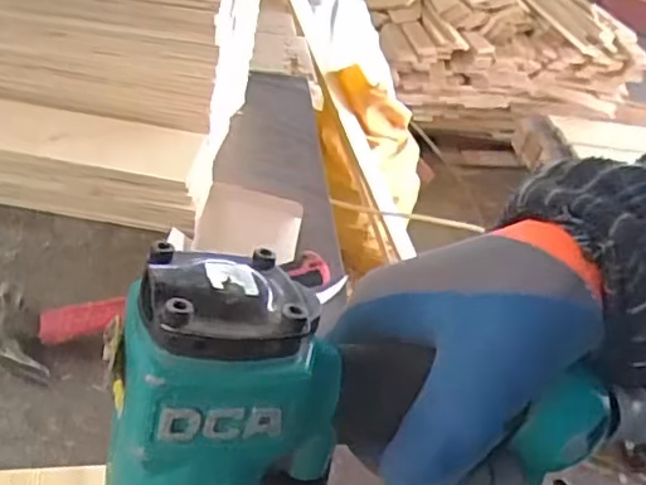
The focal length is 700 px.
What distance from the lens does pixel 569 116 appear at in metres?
2.63

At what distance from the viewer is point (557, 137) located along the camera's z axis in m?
2.51

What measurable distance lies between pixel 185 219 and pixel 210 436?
63.8 centimetres

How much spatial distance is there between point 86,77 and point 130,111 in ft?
0.23

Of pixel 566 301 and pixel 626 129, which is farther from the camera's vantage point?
pixel 626 129

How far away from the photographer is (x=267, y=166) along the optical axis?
1.02m

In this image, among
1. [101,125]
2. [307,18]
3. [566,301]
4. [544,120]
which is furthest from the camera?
[544,120]

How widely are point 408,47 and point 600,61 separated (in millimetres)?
714

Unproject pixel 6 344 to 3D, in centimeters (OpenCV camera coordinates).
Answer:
(-29.1, 9.4, 63.4)

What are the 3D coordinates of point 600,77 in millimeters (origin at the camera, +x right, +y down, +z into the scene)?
(1017, -610, 2646)

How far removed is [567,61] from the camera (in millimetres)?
2607

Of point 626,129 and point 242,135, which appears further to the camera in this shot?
point 626,129

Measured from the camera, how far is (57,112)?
0.86 metres

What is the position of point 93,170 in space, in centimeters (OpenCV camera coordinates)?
(-26.9, -8.4, 80.4)

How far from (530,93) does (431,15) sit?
0.48 metres

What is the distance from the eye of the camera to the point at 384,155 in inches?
72.31

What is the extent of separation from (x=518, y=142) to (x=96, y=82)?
2.03 meters

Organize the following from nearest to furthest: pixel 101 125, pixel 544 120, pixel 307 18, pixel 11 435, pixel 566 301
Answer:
pixel 566 301
pixel 11 435
pixel 101 125
pixel 307 18
pixel 544 120

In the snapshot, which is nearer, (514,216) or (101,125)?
(514,216)

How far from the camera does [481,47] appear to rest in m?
2.59

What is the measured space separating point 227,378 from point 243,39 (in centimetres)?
87.7

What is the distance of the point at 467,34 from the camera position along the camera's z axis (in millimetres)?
2593

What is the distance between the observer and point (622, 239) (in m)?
0.28
